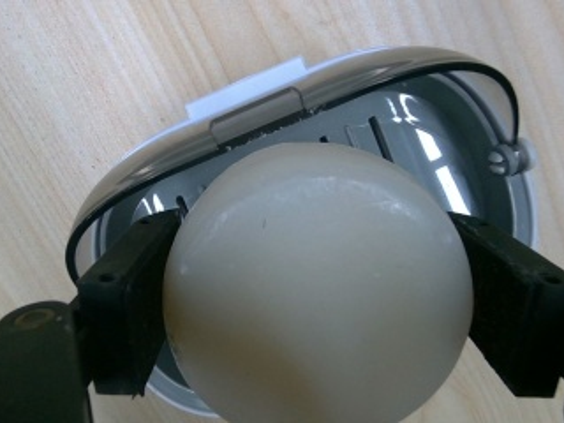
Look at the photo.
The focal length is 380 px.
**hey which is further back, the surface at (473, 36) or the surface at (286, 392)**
surface at (473, 36)

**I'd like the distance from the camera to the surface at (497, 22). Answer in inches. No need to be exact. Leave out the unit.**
6

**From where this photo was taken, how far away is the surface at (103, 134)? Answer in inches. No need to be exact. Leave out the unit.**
6

